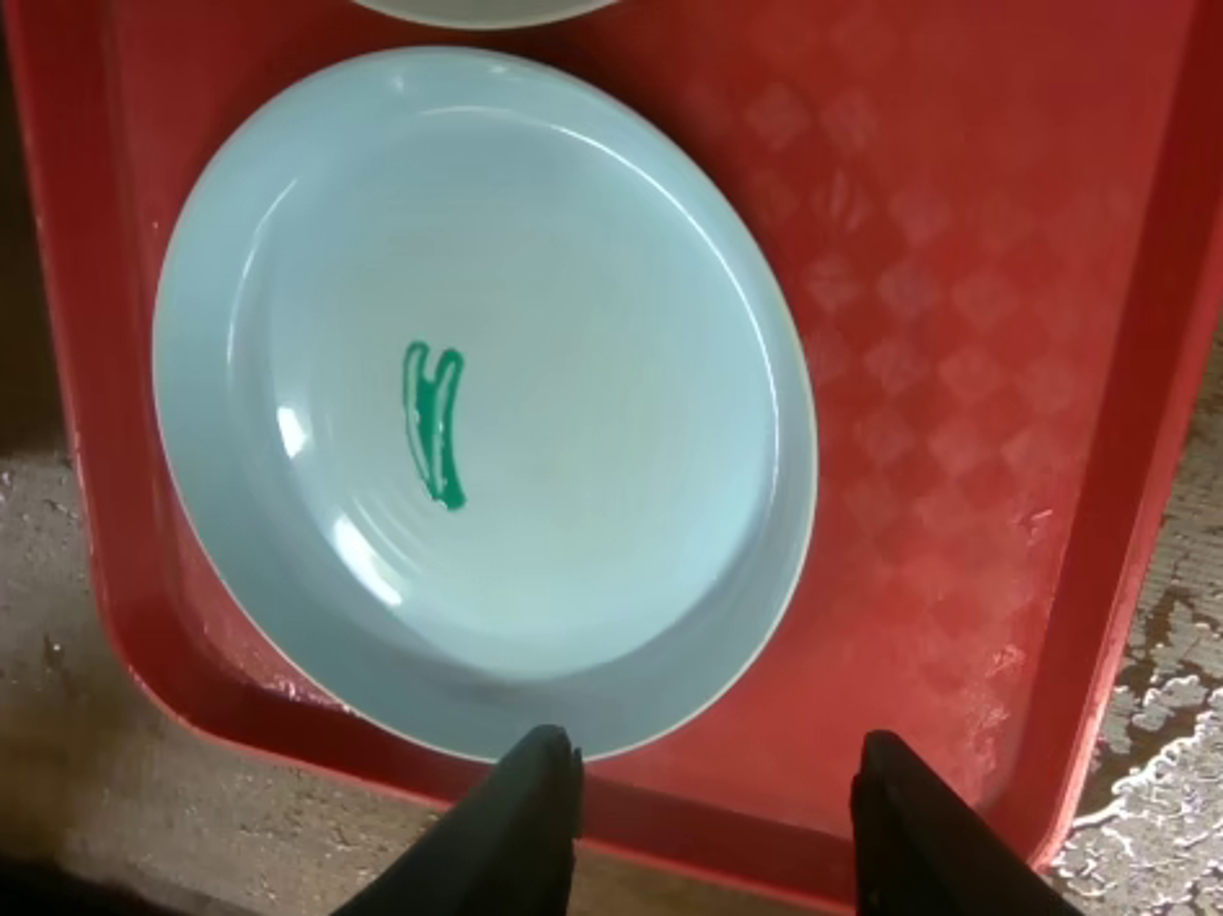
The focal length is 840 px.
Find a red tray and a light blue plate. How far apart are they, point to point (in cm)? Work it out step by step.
Red tray: pixel (978, 156), depth ≈ 18.8 cm
Light blue plate: pixel (484, 399), depth ≈ 22.9 cm
Offset across the image ≈ 13.2 cm
Depth offset = 22.9 - 18.8 = 4.1 cm
Distance = sqrt(offset across the image^2 + depth offset^2) = sqrt(13.2^2 + 4.1^2) = 13.8 cm
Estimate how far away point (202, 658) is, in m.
0.286
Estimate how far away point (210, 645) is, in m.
0.286
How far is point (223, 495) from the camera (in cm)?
25.0
